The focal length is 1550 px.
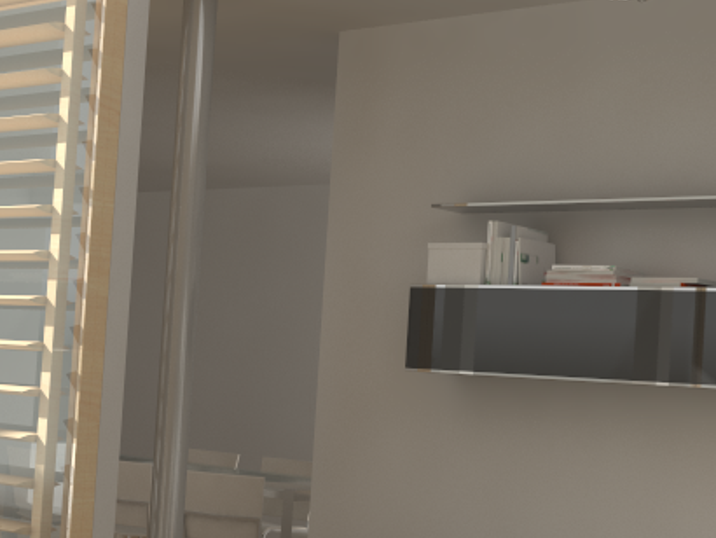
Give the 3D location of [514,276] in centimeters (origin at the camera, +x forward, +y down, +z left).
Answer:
(536, 3, -53)

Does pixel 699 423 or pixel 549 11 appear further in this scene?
pixel 549 11

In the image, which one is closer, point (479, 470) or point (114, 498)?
point (114, 498)

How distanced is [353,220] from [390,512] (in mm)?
1154

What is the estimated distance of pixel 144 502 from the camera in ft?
25.9

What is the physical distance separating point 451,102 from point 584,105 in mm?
574

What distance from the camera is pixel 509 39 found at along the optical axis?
5.77 m

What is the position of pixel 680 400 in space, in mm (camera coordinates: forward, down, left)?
(5205, 440, -1069)

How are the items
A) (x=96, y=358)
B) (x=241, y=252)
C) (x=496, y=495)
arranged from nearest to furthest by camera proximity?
(x=96, y=358), (x=496, y=495), (x=241, y=252)

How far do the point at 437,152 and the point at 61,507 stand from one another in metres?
1.97

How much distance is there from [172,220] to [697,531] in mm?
2083

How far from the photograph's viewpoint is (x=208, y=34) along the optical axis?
552cm

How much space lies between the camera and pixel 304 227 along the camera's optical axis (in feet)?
37.1

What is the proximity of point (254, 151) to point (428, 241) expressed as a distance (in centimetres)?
401

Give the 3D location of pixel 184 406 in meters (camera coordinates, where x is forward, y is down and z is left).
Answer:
(5.43, 0.48, 0.61)

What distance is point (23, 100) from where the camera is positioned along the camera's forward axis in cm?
494

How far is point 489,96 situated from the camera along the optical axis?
5793 mm

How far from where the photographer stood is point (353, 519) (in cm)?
600

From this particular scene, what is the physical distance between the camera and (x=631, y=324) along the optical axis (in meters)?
5.01

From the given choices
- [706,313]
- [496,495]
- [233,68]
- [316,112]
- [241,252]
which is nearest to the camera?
[706,313]

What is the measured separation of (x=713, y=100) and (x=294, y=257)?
6.34m

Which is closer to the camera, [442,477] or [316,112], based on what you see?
[442,477]

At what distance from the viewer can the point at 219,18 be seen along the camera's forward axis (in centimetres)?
615
